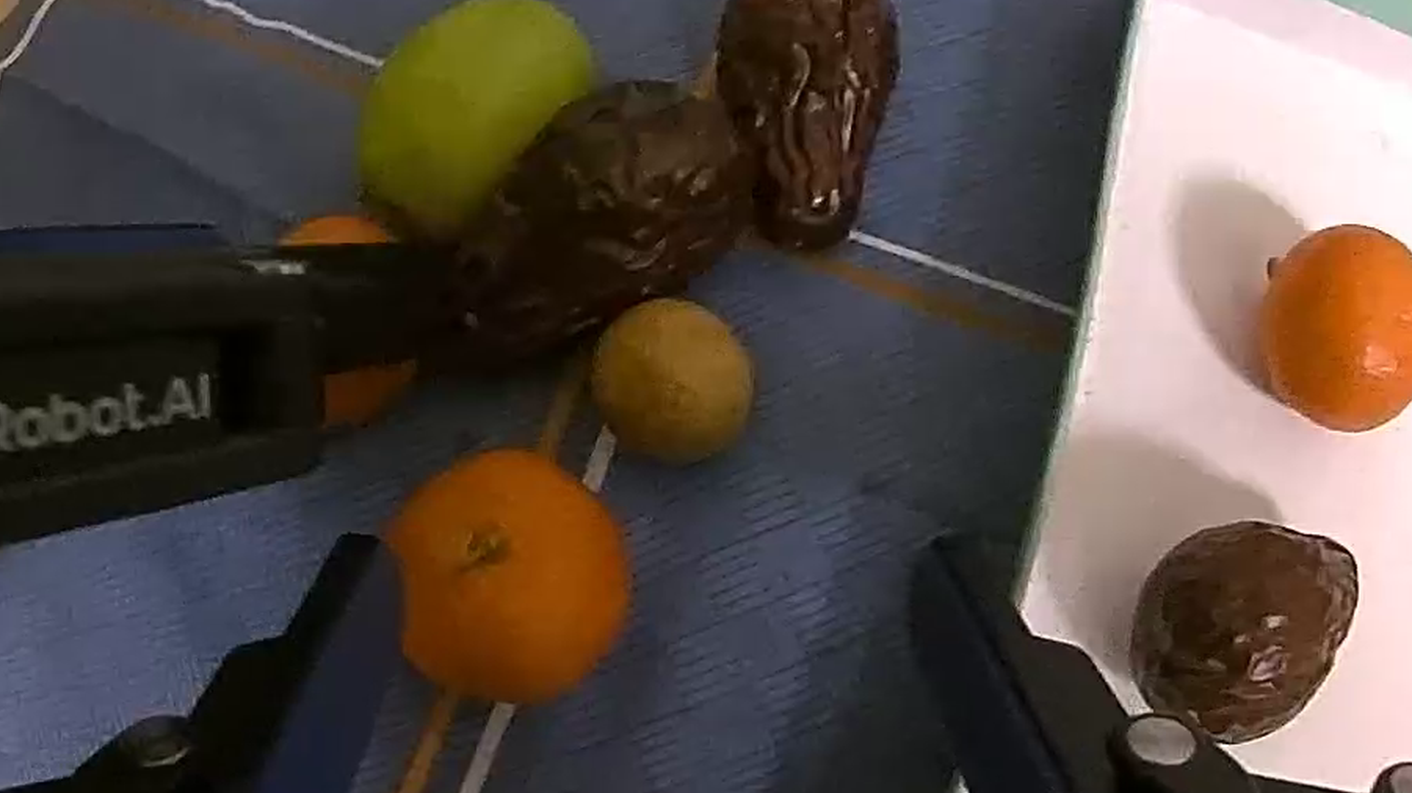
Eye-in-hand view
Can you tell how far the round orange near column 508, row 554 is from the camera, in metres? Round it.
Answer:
0.13 m
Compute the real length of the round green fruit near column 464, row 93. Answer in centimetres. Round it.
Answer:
5 cm
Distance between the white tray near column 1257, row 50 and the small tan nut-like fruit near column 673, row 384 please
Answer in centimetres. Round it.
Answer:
15 cm
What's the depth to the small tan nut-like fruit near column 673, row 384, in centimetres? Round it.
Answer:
15 cm
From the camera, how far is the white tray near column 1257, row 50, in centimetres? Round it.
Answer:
18 cm
